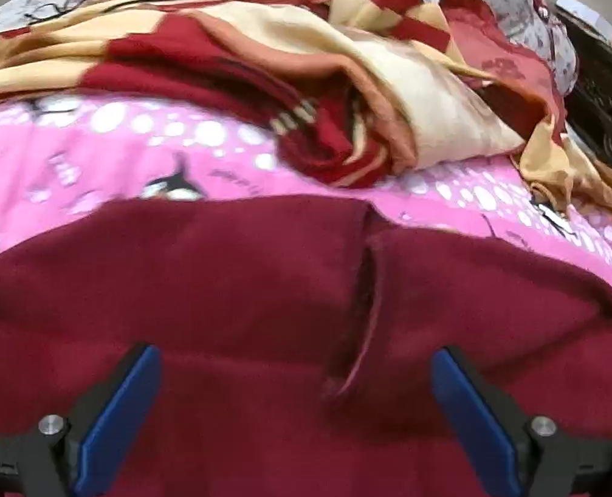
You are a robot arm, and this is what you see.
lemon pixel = Not in the image.
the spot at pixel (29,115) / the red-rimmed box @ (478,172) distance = No red-rimmed box in view.
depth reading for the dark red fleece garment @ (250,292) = 14.7 cm.
